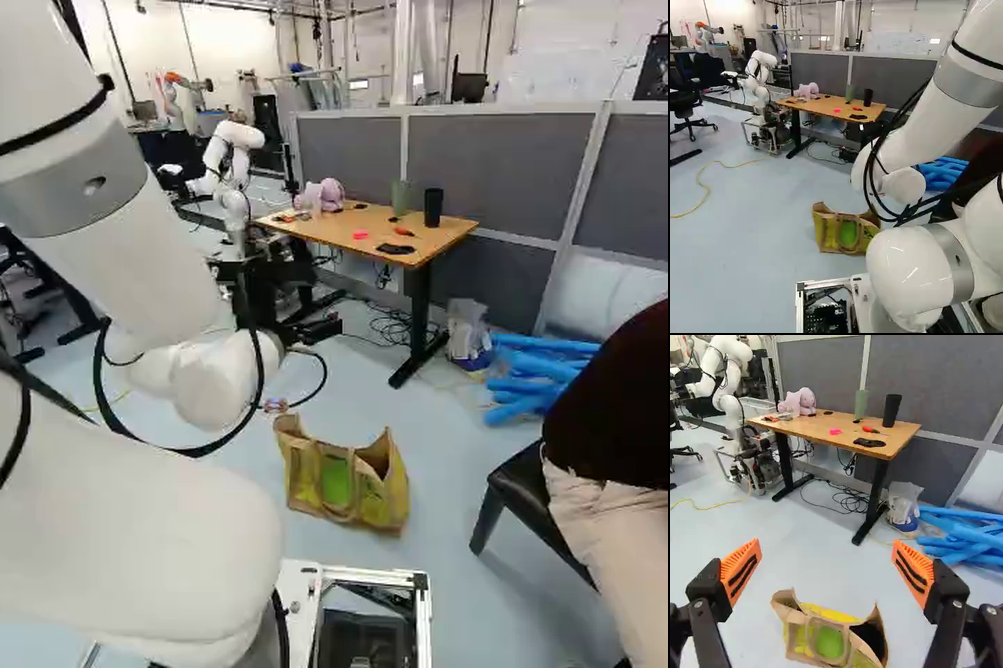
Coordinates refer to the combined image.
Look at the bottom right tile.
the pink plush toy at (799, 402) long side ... 26.1 centimetres
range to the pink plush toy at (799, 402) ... 112.0 centimetres
